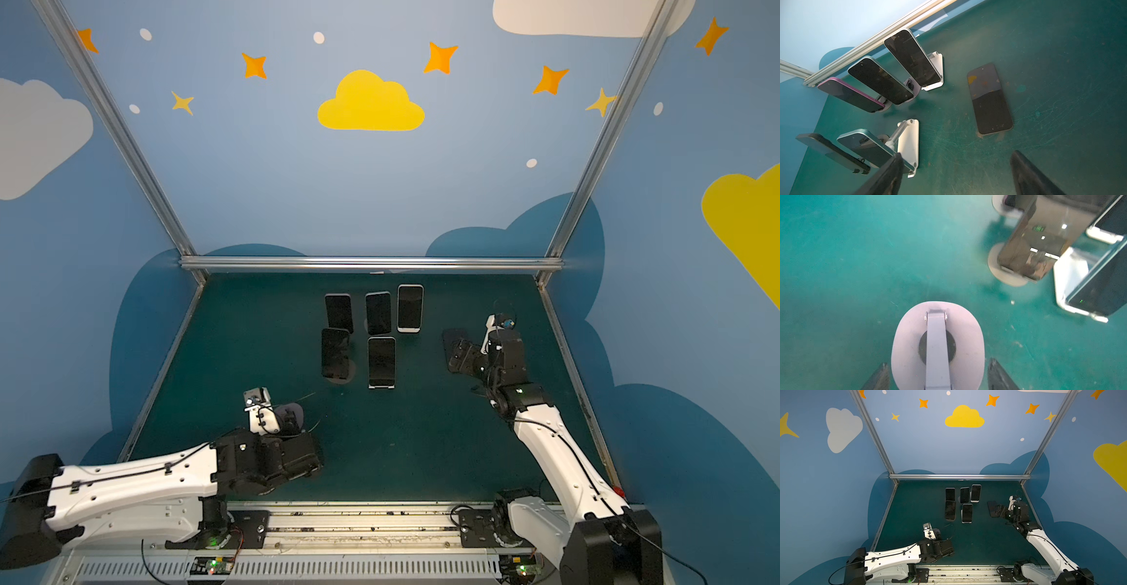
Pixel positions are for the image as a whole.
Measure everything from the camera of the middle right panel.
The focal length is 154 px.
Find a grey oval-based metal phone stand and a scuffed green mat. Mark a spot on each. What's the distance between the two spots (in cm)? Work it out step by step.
Grey oval-based metal phone stand: at (909, 341), depth ≈ 13.2 cm
Scuffed green mat: at (838, 245), depth ≈ 26.0 cm
Offset across the image ≈ 17.5 cm
Depth offset = 26.0 - 13.2 = 12.8 cm
Straight-line distance = √(offset across the image² + depth offset²) = √(17.5² + 12.8²) = 21.7 cm
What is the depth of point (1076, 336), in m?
0.247
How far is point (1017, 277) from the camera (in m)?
0.278
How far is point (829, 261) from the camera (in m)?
0.247
